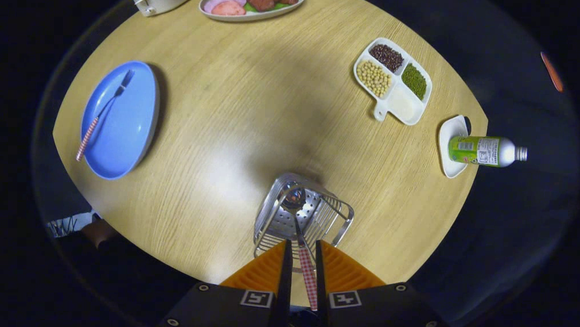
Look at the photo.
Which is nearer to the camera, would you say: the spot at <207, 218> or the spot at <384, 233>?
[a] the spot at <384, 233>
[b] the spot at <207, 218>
[b]
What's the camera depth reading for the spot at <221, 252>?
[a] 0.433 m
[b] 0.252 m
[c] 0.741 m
[b]
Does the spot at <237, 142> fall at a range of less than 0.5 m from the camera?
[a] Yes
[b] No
[a]
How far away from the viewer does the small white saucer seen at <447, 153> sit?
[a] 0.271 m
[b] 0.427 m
[a]
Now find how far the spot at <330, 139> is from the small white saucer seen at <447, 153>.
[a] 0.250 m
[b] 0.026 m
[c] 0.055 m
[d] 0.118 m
[a]
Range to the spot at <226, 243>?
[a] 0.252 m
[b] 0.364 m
[a]
